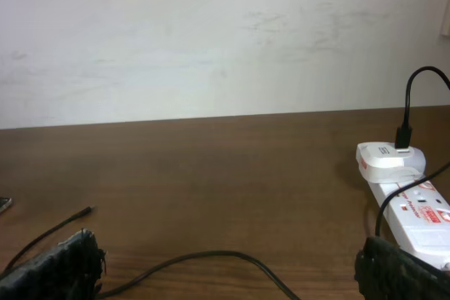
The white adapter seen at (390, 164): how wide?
Around 5.0 cm.
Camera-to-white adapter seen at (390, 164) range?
Around 32.8 cm.
